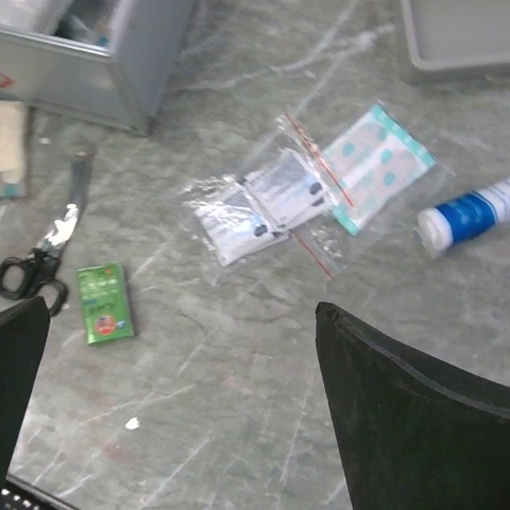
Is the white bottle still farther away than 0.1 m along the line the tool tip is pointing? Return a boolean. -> True
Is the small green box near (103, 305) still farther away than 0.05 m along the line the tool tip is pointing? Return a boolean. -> True
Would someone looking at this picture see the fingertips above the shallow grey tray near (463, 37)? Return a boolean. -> False
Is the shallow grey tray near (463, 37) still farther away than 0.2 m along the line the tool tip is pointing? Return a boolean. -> True
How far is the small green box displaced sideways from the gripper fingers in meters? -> 0.06 to the left
